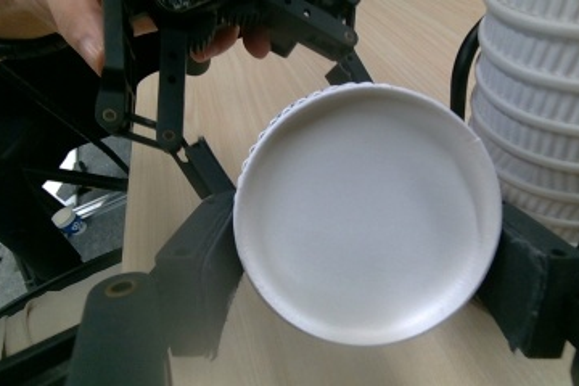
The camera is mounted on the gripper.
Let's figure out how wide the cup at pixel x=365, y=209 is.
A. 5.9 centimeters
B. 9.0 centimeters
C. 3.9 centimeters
A
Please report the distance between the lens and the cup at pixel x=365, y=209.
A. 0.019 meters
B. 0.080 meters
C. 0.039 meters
B
